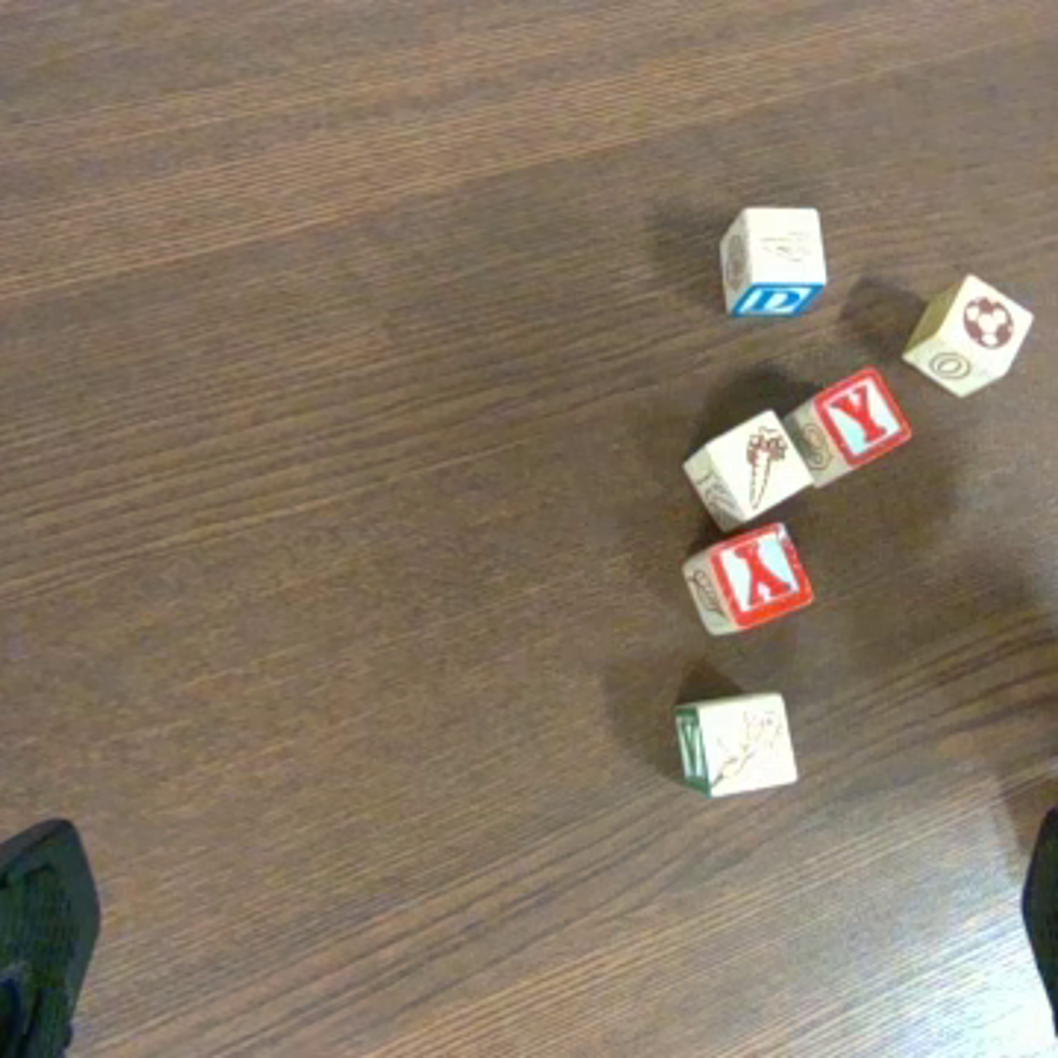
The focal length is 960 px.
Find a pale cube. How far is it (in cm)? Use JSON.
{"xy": [745, 468], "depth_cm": 33.8}
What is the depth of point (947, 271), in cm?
40.6
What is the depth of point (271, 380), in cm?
34.9
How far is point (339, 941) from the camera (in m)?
0.315
